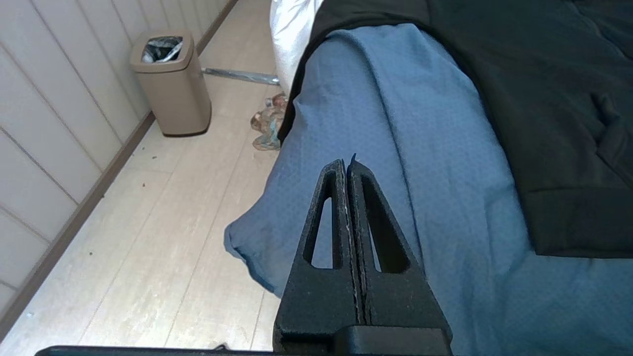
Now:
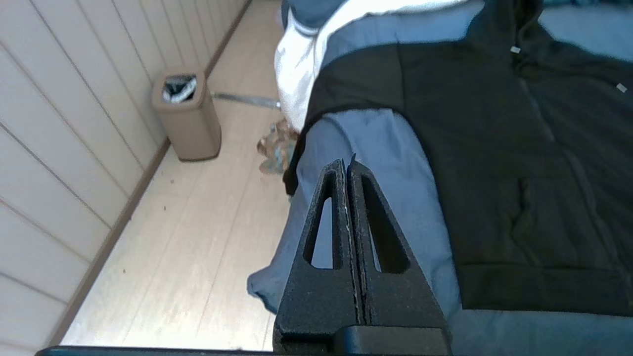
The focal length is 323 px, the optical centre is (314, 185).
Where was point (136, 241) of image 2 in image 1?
[108, 220]
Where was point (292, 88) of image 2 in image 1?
[289, 44]
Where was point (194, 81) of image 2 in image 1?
[180, 43]
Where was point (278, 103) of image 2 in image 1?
[275, 77]
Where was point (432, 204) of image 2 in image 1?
[478, 122]
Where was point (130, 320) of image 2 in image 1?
[94, 310]
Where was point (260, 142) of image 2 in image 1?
[254, 117]
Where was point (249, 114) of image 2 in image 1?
[243, 90]
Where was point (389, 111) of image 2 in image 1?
[411, 24]
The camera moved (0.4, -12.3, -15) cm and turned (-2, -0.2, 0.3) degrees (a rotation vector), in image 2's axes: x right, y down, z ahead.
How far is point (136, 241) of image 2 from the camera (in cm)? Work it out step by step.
In image 1: (108, 220)
Lens distortion: small
Corrected for the turn = (108, 220) rotated by (2, 0.2, -0.3) degrees = (110, 210)
Shift in y = 210 - 241 = -31 px
Pixels from centre = 210 - 185 = 25 px
Depth = (focal length * move down - pixels from centre * move ahead) / shift = (323 * (-12.3) - 25 * (-15)) / (-31) = (-3972.9 - (-375)) / (-31) = -3597.9 / (-31) = 116.1 cm
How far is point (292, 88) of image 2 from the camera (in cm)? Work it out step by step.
In image 1: (289, 44)
Lens distortion: small
Corrected for the turn = (289, 44) rotated by (2, 0.2, -0.3) degrees = (289, 31)
Shift in y = 31 - 88 = -57 px
Pixels from centre = 31 - 185 = -154 px
Depth = (focal length * move down - pixels from centre * move ahead) / shift = (323 * (-12.3) - (-154) * (-15)) / (-57) = (-3972.9 - 2310) / (-57) = -6282.9 / (-57) = 110.2 cm
